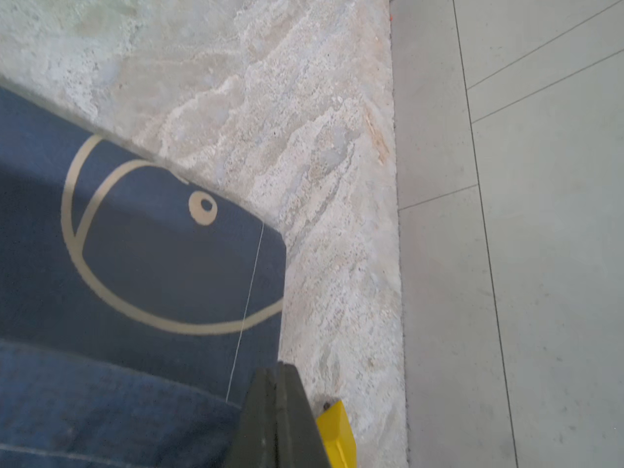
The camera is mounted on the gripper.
Query: Please estimate how far the small yellow block at 336,427 lies ahead of the gripper tips along its pointing axis. A rough figure will do.
Result: about 2 inches
Query: In this wrist-cam shot, should you move up or down to point straight at the small yellow block at 336,427?
Result: down
Query: Left or right of the claw is the small yellow block at 336,427?
Result: right
